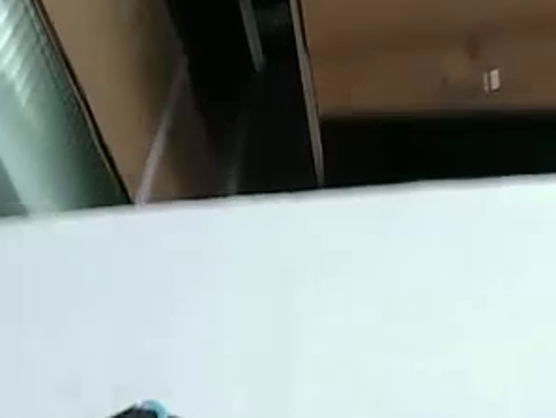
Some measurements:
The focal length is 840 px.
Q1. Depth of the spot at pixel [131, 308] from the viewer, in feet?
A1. 1.8ft

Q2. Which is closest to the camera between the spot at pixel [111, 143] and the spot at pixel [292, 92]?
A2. The spot at pixel [111, 143]

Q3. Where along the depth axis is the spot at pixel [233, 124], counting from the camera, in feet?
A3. 6.8ft

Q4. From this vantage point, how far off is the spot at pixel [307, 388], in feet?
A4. 1.5ft

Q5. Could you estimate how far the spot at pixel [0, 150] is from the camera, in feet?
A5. 3.8ft

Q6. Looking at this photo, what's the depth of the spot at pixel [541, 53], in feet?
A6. 4.7ft

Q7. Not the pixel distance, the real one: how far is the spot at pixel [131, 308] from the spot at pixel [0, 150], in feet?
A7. 2.3ft

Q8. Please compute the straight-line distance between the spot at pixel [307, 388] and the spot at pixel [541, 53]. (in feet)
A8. 3.6ft

